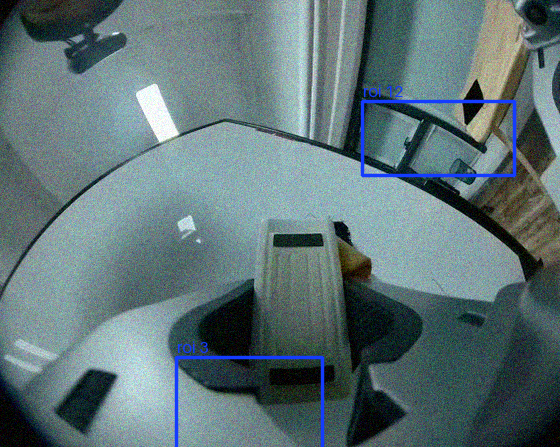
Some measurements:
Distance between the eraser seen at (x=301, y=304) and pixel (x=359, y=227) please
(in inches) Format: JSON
{"value_in": 4.4}

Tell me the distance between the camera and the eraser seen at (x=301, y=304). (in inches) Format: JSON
{"value_in": 3.0}

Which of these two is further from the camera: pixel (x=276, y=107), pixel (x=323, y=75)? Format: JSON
{"value": "pixel (x=276, y=107)"}

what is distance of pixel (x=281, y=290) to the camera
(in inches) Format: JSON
{"value_in": 3.2}

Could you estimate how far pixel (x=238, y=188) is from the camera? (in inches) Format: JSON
{"value_in": 7.3}

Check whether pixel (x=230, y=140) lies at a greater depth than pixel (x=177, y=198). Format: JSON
{"value": true}

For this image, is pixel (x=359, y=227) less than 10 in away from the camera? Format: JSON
{"value": true}

